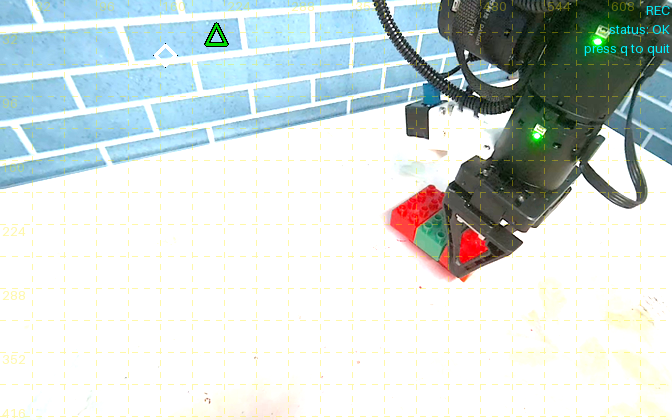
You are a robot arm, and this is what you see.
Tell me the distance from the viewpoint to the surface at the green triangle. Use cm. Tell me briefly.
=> Somewhere near 44.2 centimeters.
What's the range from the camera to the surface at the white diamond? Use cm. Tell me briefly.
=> Looks like 43.4 centimeters.
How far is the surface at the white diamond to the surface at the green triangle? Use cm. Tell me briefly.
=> They're about 6.0 centimeters apart.
